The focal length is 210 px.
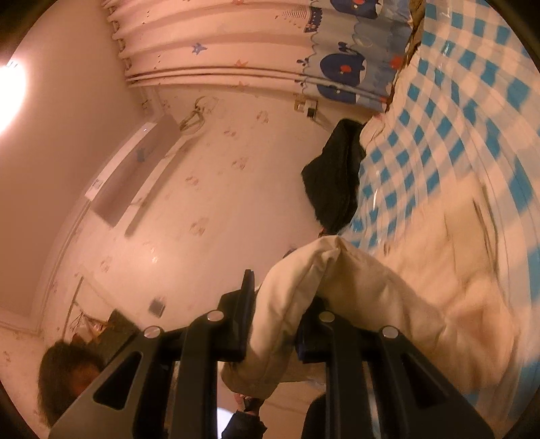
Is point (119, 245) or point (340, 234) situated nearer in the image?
point (340, 234)

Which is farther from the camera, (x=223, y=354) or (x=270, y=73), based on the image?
(x=270, y=73)

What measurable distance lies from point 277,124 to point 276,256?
0.969 meters

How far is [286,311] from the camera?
3.21 inches

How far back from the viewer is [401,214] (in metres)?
0.539

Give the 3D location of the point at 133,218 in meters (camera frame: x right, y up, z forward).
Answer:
(-0.937, 0.051, 1.194)

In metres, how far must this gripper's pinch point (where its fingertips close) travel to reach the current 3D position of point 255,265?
0.963

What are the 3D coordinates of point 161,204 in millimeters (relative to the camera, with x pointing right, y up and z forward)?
(-731, 144, 1248)

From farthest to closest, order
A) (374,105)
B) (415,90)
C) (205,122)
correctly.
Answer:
(205,122), (374,105), (415,90)

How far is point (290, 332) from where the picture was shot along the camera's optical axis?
0.080 metres

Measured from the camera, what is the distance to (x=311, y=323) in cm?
8.1

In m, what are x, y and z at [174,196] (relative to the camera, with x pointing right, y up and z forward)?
(-0.642, 0.193, 1.272)

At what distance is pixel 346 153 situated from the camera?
94.6cm

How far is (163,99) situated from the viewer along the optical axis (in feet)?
5.023

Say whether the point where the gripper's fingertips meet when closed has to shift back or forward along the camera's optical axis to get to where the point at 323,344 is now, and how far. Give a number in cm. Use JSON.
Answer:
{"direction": "back", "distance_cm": 6.0}

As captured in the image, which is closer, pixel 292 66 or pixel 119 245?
pixel 292 66

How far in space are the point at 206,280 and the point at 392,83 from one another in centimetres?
141.1

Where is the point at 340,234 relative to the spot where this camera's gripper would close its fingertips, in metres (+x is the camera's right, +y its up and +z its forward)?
(0.298, 0.000, 0.735)

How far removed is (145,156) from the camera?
1.191 metres

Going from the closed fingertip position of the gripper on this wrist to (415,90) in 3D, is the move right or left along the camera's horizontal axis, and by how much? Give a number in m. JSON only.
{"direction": "right", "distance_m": 0.486}

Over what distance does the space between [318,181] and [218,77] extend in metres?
0.901

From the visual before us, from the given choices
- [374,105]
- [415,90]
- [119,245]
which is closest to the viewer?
[415,90]

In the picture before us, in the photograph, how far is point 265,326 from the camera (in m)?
0.078

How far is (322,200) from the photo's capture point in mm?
1074

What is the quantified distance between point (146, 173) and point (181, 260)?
27.12 inches

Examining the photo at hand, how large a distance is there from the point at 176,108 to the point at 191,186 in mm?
946

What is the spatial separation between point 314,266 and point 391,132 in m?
0.836
